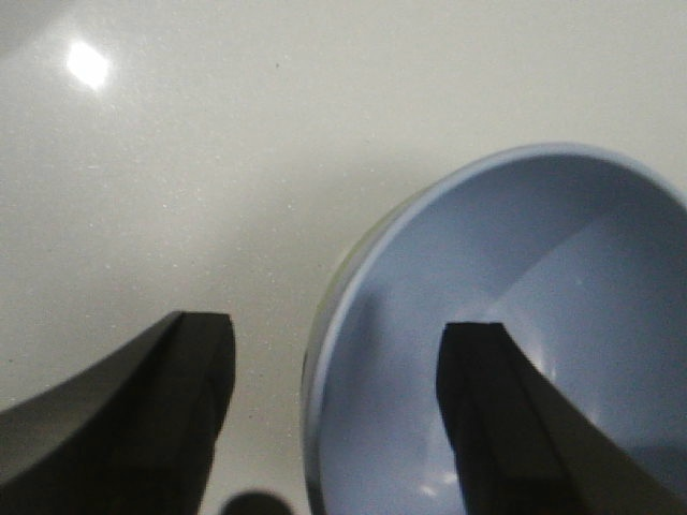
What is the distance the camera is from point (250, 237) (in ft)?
0.68

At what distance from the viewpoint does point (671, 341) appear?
0.17m

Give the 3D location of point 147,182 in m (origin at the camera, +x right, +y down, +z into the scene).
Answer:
(-0.078, -0.020, 0.208)

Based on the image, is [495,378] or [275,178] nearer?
[495,378]

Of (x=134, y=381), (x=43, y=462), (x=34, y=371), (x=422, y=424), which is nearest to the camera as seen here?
(x=43, y=462)

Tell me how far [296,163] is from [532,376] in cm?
13.8

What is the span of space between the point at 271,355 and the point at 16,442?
0.463 feet

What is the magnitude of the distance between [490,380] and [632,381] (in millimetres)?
117

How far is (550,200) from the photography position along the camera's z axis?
16.8 cm

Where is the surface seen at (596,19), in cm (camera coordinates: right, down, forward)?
(10.2, -8.6, 21.4)

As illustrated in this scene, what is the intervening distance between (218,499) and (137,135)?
0.14 m

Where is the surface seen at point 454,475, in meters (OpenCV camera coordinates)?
(0.037, 0.081, 0.178)

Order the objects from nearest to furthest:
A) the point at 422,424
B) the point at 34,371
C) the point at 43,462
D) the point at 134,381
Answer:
the point at 43,462 → the point at 134,381 → the point at 422,424 → the point at 34,371

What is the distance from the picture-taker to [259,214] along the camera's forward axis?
0.686ft

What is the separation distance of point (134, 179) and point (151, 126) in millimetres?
22

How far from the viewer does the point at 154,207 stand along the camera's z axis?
8.19 inches

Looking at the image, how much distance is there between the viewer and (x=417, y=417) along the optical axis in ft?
0.59

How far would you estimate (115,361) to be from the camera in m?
0.09

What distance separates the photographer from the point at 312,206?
0.688 ft

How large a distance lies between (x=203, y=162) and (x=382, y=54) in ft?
0.28

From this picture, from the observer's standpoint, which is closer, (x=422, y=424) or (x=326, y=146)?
(x=422, y=424)

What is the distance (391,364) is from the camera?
17.9cm

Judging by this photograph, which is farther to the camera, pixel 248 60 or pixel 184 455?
pixel 248 60
